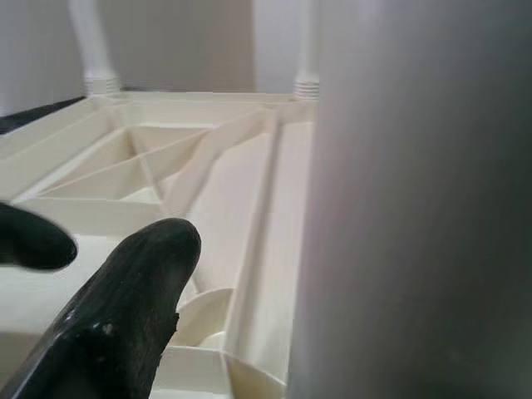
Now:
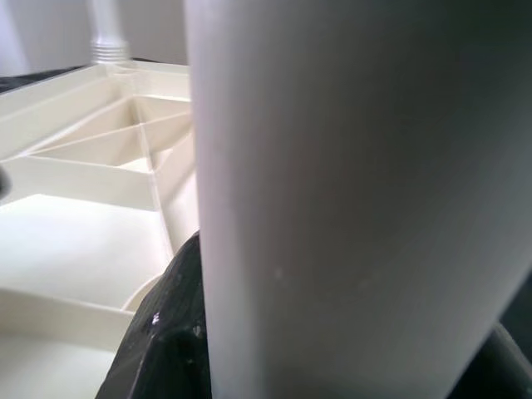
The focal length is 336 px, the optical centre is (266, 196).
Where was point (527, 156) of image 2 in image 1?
out of view
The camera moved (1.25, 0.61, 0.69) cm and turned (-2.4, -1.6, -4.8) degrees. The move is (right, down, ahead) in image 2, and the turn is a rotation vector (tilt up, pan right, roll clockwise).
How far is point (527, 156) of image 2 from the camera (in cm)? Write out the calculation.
In image 1: out of view, so can't triangulate
Depth ≈ 4.5 cm
